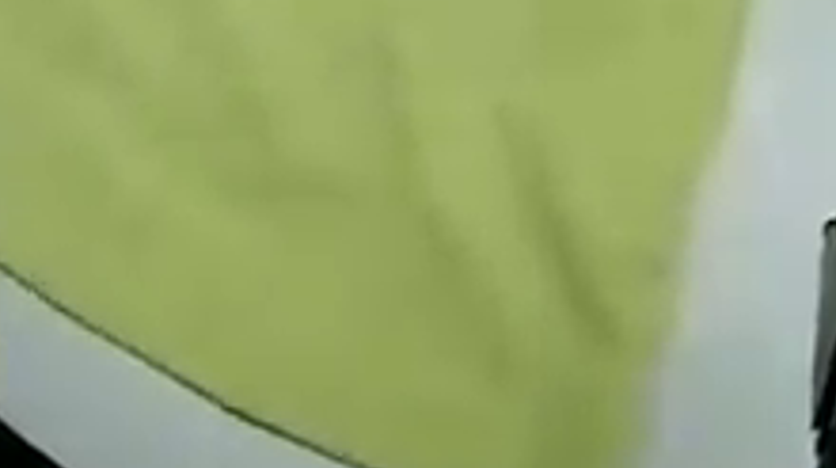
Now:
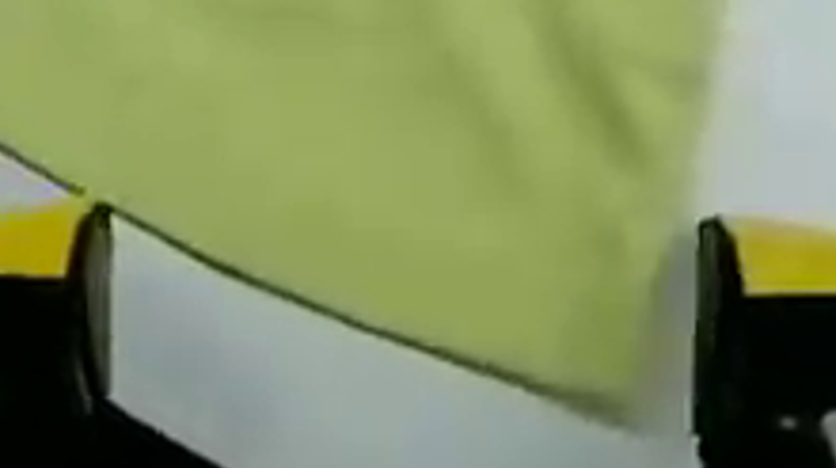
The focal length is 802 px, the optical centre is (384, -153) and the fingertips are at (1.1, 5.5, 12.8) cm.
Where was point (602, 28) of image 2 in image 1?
[586, 219]
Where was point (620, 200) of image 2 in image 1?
[594, 373]
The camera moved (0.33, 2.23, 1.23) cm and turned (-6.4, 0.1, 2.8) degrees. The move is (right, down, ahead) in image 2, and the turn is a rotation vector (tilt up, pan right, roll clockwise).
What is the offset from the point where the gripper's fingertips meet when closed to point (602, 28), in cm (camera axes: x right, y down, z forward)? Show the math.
In image 1: (586, 219)
Lens distortion: too large to triangulate
Depth ≈ 13.7 cm
Right of the camera ≈ 3.9 cm
Down from the camera ≈ 3.2 cm
From the fingertips = (right, down, depth) − fingertips = (3.9, 3.2, 13.7) − (1.1, 5.5, 12.8) = (2.8, -2.3, 0.9) cm
Between the fingers? no
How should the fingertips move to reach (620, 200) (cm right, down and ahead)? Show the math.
In image 1: (594, 373)
Lens distortion: too large to triangulate
Depth ≈ 12.0 cm
Right of the camera ≈ 3.9 cm
Down from the camera ≈ 5.8 cm
From the fingertips = (right, down, depth) − fingertips = (3.9, 5.8, 12.0) − (1.1, 5.5, 12.8) = (2.8, 0.3, -0.8) cm
Between the fingers? maybe
